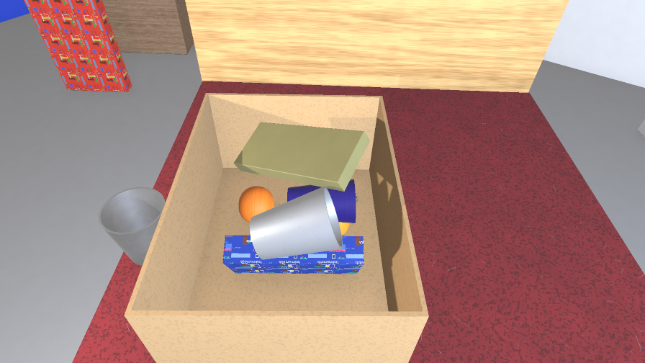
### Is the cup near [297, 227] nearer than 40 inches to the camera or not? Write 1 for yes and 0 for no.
1

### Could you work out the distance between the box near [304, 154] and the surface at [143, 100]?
81.6 inches or so.

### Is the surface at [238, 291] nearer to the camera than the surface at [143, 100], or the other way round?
The surface at [238, 291] is the nearer one.

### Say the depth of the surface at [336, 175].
Maybe 19.4 inches.

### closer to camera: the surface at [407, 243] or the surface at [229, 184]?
The surface at [407, 243] is closer.

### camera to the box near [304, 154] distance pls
21.3 inches, roughly.

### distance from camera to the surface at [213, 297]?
I'd estimate 23.1 inches.

